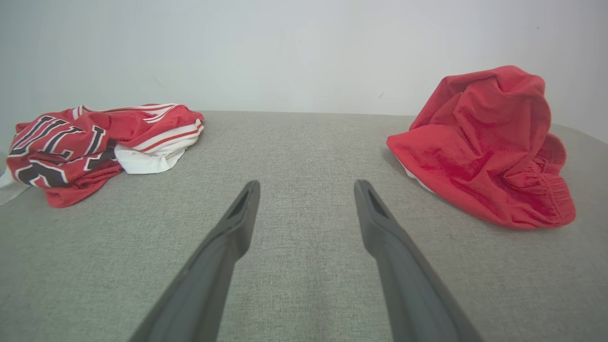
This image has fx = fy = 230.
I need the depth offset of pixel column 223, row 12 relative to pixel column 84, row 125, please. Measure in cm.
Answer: Pixel column 223, row 12 is farther by 26.2 cm.
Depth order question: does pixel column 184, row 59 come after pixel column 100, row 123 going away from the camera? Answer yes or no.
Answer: yes
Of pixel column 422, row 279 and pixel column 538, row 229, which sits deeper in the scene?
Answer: The farther one is pixel column 538, row 229.
